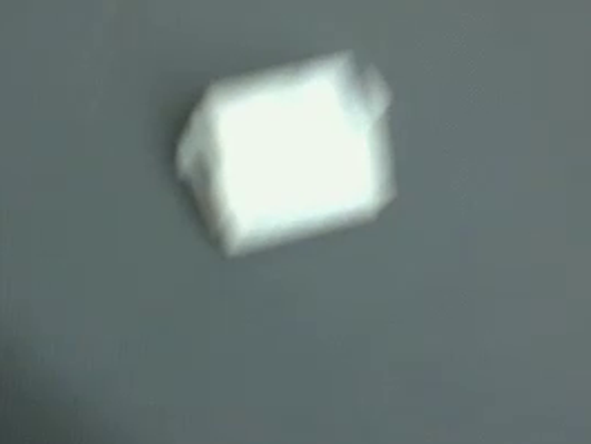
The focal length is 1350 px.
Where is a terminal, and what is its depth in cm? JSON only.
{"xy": [288, 152], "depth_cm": 20.9}
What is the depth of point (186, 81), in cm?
22.0
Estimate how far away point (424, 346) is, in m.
0.223
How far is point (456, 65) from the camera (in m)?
0.224
